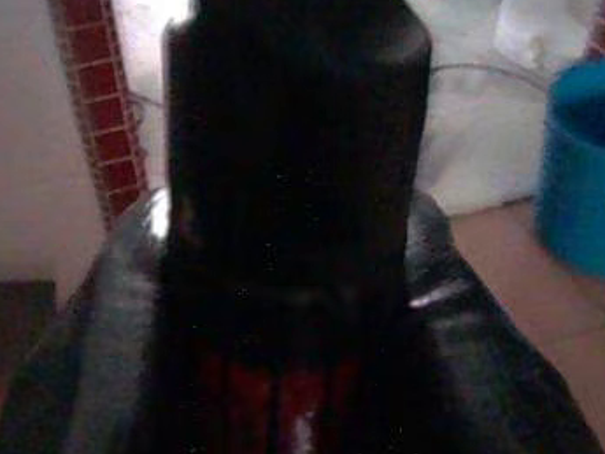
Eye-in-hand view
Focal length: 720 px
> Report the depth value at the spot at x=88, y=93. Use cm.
Roughly 86.7 centimetres
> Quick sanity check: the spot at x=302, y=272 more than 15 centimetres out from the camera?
No
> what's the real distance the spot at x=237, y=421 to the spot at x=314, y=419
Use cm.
Roughly 0.8 centimetres
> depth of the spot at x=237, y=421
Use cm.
Roughly 7.3 centimetres
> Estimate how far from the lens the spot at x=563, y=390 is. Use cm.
Roughly 6.8 centimetres
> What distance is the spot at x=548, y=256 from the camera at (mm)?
Roughly 1143 millimetres
